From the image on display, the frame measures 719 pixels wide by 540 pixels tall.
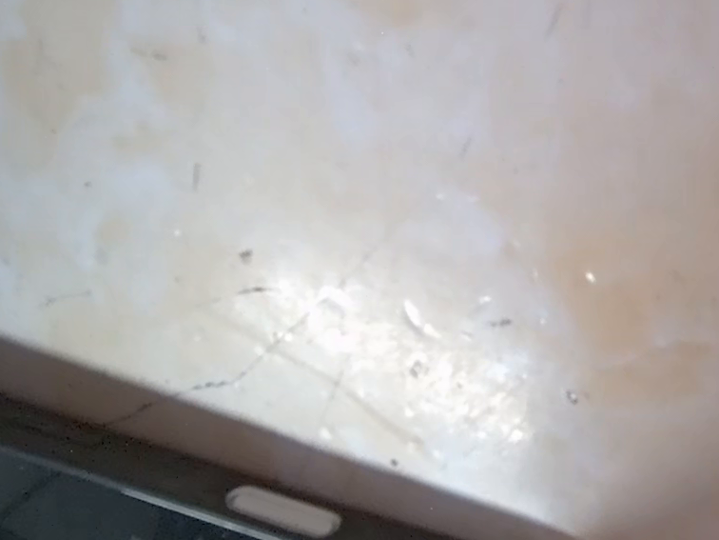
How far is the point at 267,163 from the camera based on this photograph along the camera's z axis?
9.2cm

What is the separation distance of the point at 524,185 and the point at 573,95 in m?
0.012

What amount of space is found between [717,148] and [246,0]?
0.058 meters

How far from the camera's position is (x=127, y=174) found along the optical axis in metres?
0.104

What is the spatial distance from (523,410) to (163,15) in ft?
0.216

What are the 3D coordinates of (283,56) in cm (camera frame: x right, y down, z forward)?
(-0.8, -2.4, 8.6)

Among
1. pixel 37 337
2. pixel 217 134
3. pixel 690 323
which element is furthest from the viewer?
pixel 37 337

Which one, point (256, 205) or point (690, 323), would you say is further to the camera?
point (256, 205)

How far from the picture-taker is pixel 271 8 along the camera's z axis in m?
0.085

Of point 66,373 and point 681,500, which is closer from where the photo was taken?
point 681,500

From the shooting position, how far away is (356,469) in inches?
4.11

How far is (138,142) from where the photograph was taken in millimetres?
101

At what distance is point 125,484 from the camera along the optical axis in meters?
0.117

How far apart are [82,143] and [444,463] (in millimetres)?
66

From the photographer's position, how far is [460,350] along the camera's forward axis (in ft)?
0.289

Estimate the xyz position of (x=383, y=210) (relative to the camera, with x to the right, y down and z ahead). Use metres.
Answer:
(0.004, -0.007, 0.087)

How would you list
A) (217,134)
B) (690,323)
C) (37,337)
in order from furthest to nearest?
(37,337) → (217,134) → (690,323)

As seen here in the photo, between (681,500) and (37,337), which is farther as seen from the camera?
(37,337)

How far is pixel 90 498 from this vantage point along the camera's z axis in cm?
12.2

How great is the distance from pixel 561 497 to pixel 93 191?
79 millimetres

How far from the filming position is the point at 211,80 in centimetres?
9.2

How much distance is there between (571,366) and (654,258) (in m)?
0.018

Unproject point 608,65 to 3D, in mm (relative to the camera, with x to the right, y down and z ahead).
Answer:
(27, -21, 67)
